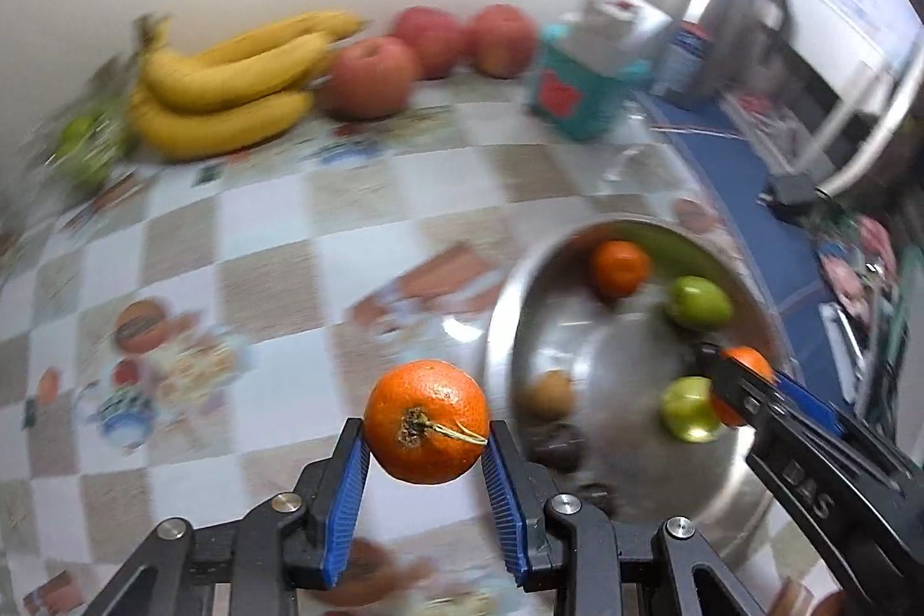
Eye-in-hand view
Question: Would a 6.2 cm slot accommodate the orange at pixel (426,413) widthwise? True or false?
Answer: true

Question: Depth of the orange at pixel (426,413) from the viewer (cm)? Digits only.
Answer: 9.7

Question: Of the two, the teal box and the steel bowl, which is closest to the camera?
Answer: steel bowl

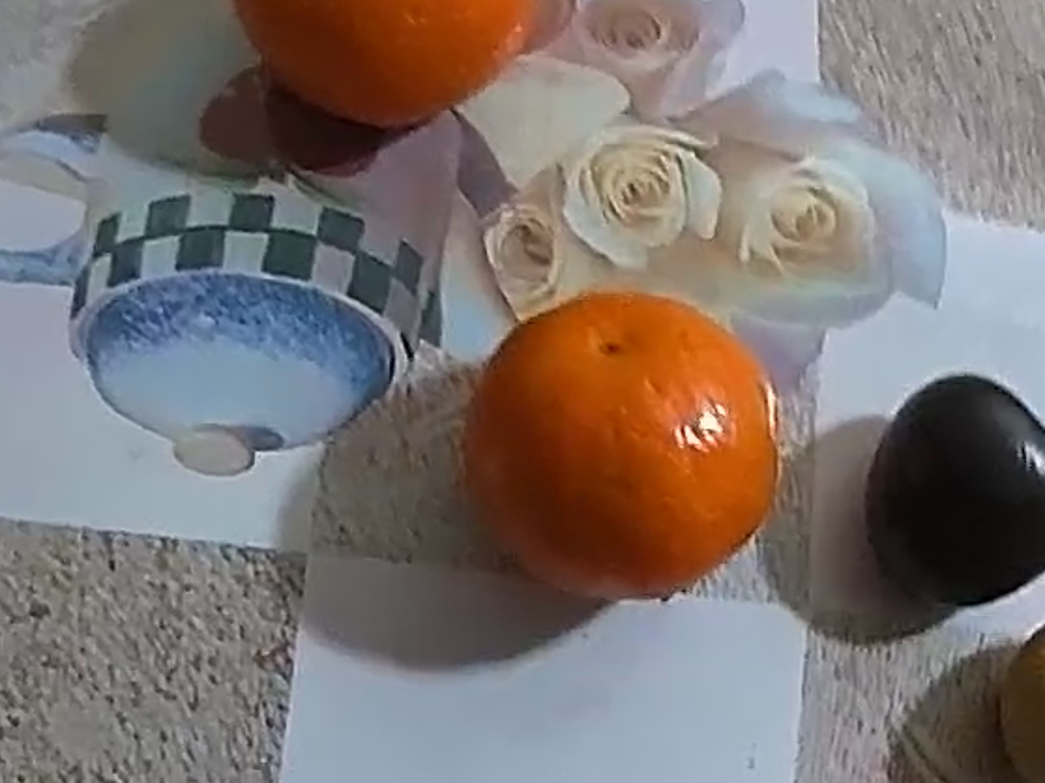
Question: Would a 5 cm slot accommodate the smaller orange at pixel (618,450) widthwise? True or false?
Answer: true

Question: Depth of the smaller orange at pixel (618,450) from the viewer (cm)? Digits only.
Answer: 11.9

